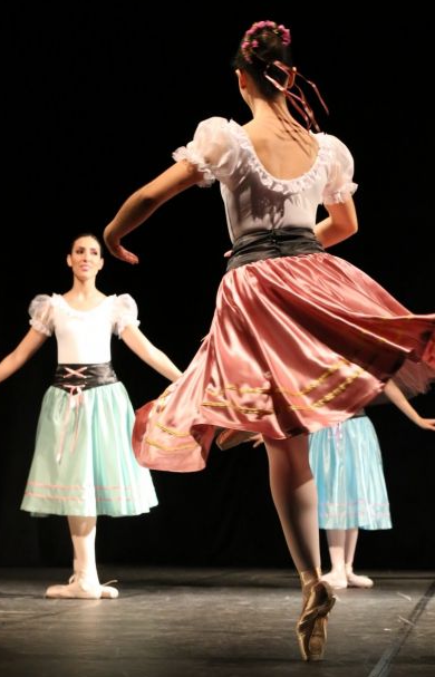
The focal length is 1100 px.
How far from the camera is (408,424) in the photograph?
5.90 meters

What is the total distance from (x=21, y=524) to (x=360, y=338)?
14.4 feet

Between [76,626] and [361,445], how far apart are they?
7.19ft

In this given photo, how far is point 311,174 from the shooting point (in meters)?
2.57

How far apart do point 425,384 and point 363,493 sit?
2.27 metres

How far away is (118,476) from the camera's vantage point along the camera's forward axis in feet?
14.1

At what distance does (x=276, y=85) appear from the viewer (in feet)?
8.53

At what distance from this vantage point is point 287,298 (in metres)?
2.35

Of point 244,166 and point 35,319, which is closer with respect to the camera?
point 244,166

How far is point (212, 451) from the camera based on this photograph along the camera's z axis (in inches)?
246

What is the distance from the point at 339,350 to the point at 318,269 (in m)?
0.24

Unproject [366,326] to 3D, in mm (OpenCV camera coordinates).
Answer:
(314, -26, 2301)

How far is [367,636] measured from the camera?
276 cm

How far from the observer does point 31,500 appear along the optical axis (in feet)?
14.0

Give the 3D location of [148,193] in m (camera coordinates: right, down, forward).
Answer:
(-0.15, -0.32, 2.43)

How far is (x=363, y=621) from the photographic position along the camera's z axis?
10.3 feet

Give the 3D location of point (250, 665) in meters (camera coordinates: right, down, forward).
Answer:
(0.07, 0.68, 2.26)

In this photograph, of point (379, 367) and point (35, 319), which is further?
point (35, 319)

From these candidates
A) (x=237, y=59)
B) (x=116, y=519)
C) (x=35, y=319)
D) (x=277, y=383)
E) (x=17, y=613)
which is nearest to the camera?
(x=277, y=383)

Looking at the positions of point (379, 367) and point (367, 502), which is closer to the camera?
point (379, 367)

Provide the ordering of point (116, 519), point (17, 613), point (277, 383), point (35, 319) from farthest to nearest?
point (116, 519)
point (35, 319)
point (17, 613)
point (277, 383)

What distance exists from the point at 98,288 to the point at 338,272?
388 centimetres

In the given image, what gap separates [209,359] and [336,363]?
0.95ft
